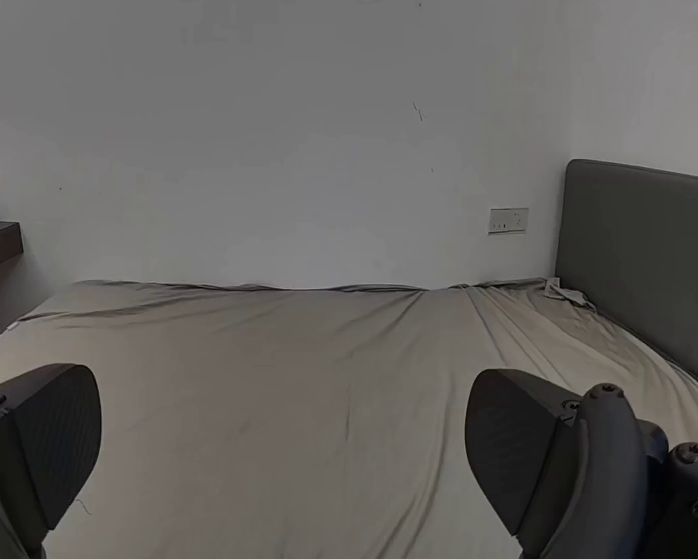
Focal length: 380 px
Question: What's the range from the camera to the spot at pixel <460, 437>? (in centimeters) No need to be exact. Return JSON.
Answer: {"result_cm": 73}

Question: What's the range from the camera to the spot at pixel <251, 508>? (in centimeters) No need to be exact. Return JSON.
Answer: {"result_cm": 55}

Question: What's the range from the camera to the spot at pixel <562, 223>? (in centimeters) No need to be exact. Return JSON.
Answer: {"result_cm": 140}

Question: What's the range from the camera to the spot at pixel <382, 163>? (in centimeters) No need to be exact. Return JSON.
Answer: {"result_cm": 126}

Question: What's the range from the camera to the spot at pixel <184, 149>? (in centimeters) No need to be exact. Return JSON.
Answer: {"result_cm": 116}

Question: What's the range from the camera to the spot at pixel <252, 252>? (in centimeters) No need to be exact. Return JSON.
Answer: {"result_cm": 133}

